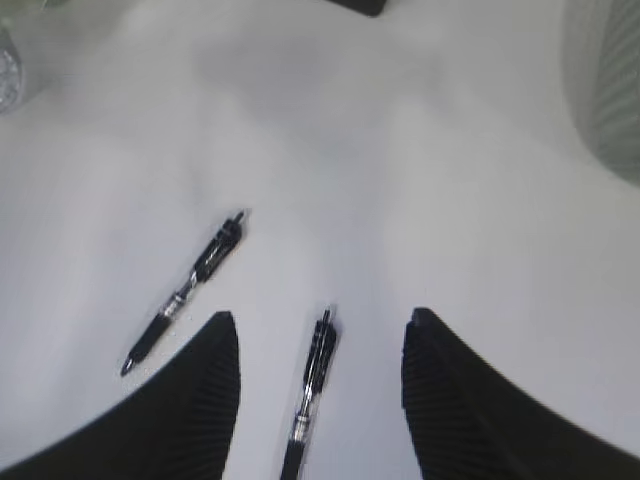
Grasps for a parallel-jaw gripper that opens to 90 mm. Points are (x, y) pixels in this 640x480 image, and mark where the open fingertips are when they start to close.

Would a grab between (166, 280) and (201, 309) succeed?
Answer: Yes

